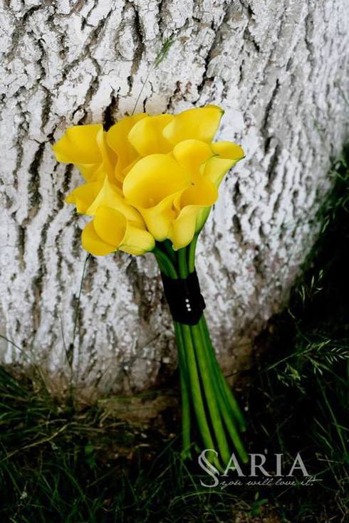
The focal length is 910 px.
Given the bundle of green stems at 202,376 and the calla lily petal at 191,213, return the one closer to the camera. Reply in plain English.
The calla lily petal is closest.

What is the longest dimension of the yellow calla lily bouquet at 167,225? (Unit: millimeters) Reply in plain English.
Looks like 358 millimeters.

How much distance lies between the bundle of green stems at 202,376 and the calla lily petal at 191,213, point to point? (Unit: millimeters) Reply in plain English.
About 225 millimeters.

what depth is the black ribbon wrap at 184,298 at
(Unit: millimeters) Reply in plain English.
Around 986 millimeters.

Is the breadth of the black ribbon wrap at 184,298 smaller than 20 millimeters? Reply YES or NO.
NO

